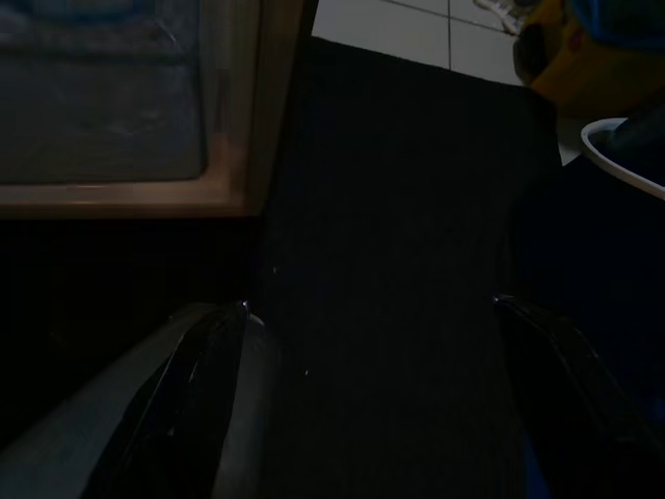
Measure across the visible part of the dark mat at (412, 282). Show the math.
Actual size ≈ 24.9 cm
Edges: (256, 264), (497, 292)
Size in the image = sqrt((497 - 256)^2 + (292 - 264)^2) = 243 px
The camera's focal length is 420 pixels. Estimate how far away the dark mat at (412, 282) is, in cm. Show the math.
Distance from the camera = focal length * actual size / size in the image = 420 * 24.9 / 243 = 43.0 cm
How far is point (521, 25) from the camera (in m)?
0.556
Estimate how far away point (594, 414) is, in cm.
6.8
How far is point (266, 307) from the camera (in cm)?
36.8
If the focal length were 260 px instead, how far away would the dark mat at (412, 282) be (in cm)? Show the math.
Distance from the camera = focal length * actual size / size in the image = 260 * 24.9 / 243 = 26.6 cm
